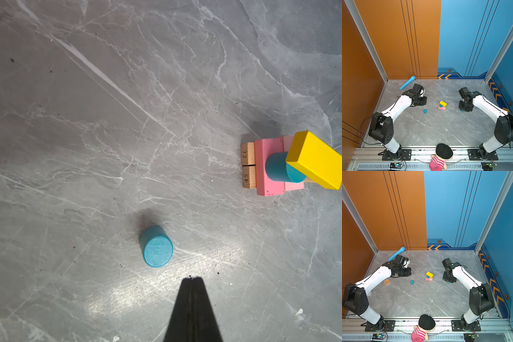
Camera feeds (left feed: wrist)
tip-to-tilted yellow bar seen at [316, 160] offset: Right 4.6 in, then up 0.6 in, then forward 4.3 in
side shift to align with the tower seen at [269, 167]: Right 3.4 in
gripper advance needed to reach the loose blue wooden cylinder seen at [156, 247]: 3.0 in
the loose blue wooden cylinder seen at [156, 247] lateral offset from jaws: Left 1.2 in
